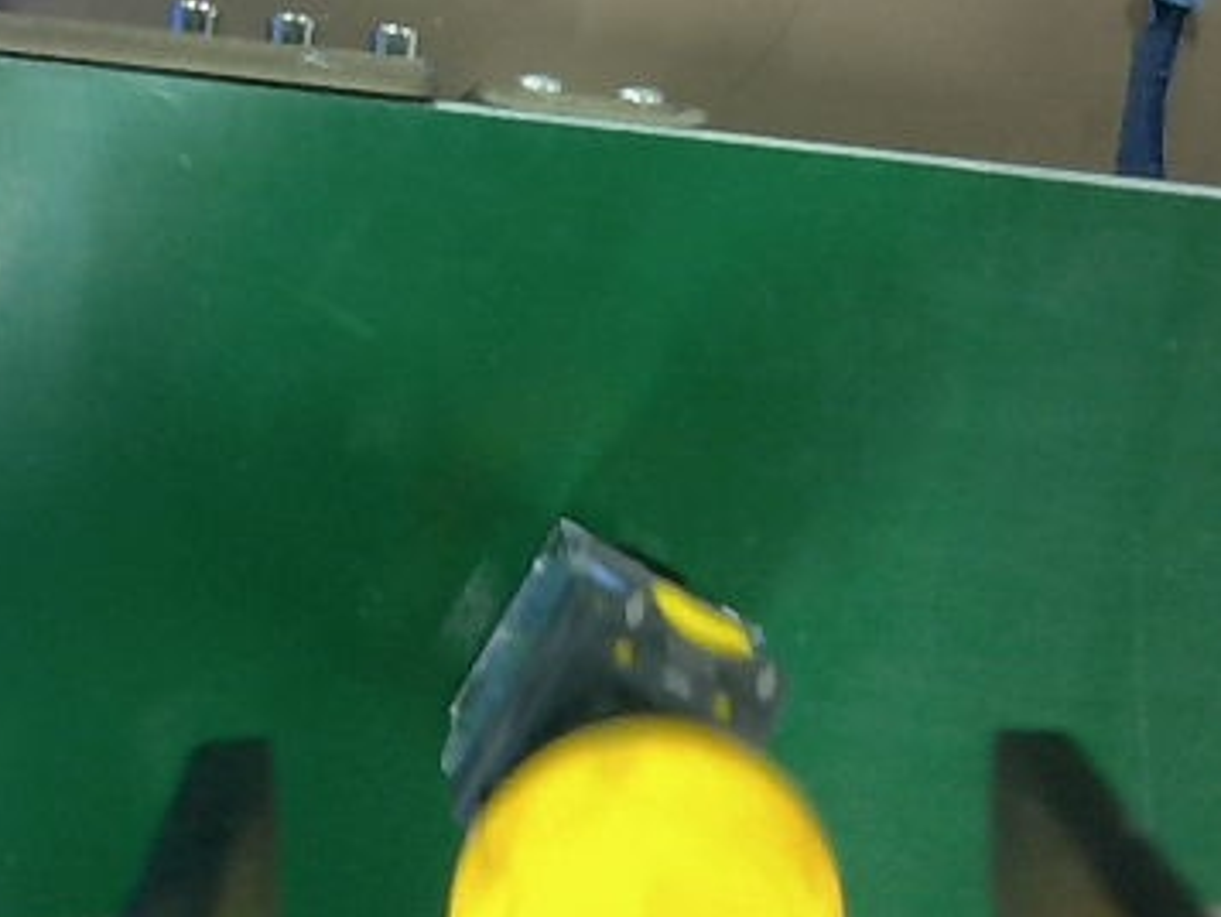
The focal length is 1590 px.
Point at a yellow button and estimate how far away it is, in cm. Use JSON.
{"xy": [648, 887], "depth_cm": 16.8}
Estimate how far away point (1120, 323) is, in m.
0.228
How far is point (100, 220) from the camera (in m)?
0.218
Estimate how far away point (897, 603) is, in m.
0.227
